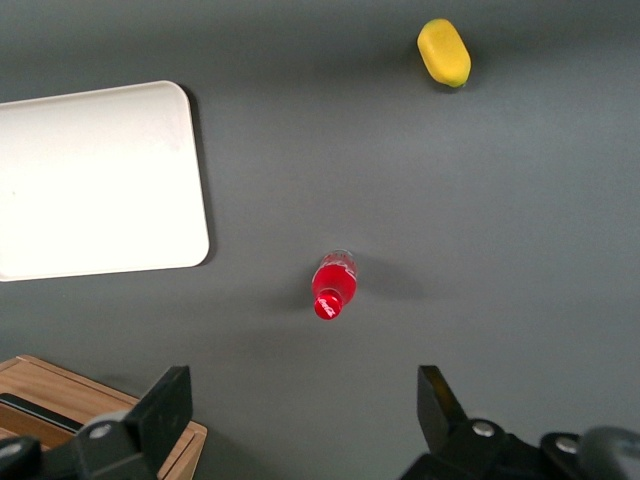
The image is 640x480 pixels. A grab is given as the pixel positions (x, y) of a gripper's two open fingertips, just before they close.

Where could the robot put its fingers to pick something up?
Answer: [[298, 299], [361, 287]]

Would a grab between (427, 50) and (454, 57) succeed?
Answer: No

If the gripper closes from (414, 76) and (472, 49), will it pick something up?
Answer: Yes

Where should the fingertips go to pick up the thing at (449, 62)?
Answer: [[410, 58], [473, 58]]

